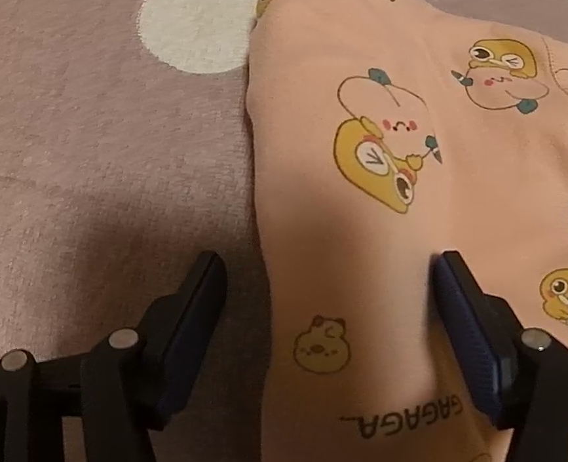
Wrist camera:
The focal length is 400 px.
measured depth of the mauve polka-dot blanket at (x=57, y=97): 13.0 cm
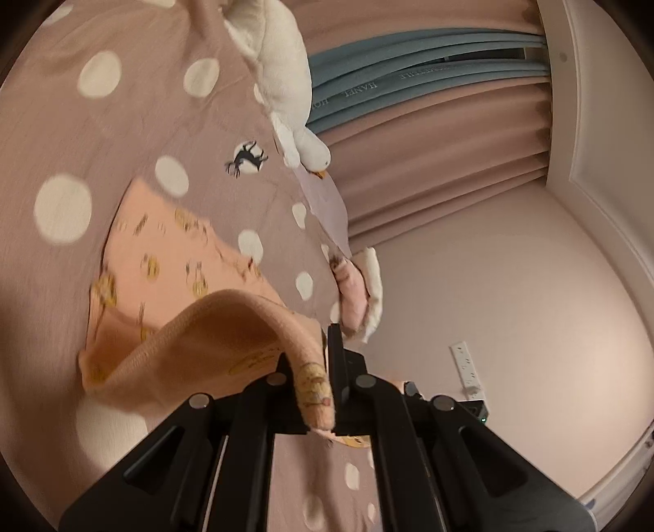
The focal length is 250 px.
measured depth of the small peach garment at (x=172, y=262): 25.9 cm
